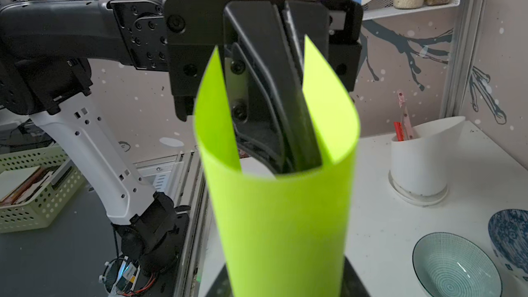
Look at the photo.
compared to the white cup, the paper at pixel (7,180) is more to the left in this shot.
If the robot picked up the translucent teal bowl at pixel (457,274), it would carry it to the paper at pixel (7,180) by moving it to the left in the frame.
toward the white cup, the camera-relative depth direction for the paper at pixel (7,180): closer
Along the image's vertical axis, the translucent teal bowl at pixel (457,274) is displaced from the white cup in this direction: down.
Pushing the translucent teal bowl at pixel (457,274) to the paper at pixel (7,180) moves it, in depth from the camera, farther
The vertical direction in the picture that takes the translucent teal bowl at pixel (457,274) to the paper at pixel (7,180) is up.
